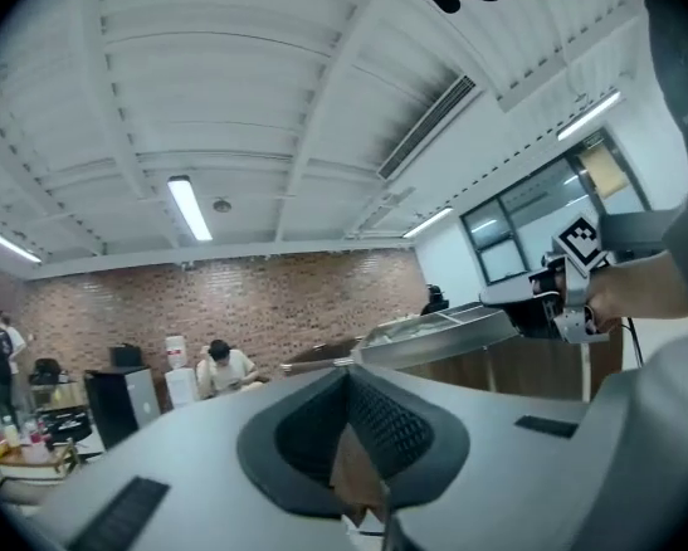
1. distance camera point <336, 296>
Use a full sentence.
Looking through the camera, point <336, 296> is about 4.10 m away.
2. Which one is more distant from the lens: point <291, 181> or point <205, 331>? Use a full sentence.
For point <291, 181> versus point <205, 331>, the deeper object is point <205, 331>.
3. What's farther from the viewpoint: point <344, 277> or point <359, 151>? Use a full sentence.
Comparing point <359, 151> and point <344, 277>, the more distant object is point <344, 277>.
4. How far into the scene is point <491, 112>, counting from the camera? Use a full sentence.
Measured from the camera, point <491, 112> is 1.29 m away.
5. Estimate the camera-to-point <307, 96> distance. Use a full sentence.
Relative to the camera, point <307, 96> sits at a depth of 1.42 m.
